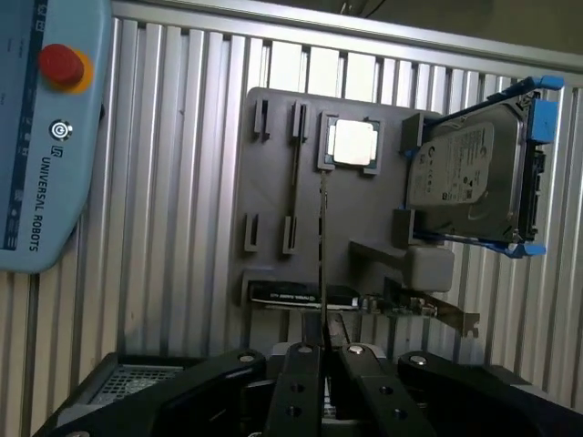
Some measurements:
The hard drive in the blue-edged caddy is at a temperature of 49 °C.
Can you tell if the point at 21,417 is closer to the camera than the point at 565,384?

yes

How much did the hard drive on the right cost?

Can't tell from the photo.

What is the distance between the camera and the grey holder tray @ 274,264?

Looks like 359 mm.

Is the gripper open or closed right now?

The gripper looks closed, with its fingers together.

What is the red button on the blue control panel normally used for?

It is normally used to stop the robot in an emergency.

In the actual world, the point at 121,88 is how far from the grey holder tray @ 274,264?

Best guess: 224 mm.

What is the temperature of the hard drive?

49 °C

